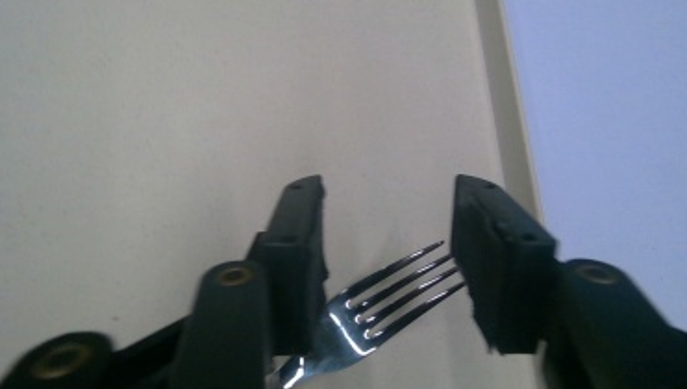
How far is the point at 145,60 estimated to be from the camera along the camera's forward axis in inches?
6.28

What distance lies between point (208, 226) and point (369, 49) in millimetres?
106

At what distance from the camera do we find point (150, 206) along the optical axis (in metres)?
0.148

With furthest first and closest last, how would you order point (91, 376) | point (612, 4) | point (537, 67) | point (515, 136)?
1. point (612, 4)
2. point (537, 67)
3. point (515, 136)
4. point (91, 376)

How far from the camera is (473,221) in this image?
0.088 metres

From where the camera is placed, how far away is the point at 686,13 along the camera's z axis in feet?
0.795

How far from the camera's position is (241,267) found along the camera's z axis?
0.072 metres

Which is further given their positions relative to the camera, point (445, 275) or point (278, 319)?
point (445, 275)

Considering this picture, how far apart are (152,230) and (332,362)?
0.080m

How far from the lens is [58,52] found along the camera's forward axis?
153 millimetres

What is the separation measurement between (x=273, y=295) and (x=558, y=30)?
0.223 m

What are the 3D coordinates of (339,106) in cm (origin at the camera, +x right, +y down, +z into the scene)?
(-0.1, -3.8, 17.4)

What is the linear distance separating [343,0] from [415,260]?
0.124 m

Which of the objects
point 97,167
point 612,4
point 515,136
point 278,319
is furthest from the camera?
point 612,4

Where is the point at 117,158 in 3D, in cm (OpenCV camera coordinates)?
(-8.3, -1.3, 14.9)

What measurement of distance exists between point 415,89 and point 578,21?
0.391ft

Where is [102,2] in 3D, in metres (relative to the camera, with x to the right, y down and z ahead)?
(-0.097, -0.077, 0.161)

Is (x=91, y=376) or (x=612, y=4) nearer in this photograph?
(x=91, y=376)

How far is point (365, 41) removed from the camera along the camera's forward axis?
0.184m

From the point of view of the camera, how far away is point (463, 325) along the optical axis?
16.3 cm

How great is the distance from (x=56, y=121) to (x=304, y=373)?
0.128 meters

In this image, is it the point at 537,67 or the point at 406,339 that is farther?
the point at 537,67

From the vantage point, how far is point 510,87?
18.2 centimetres
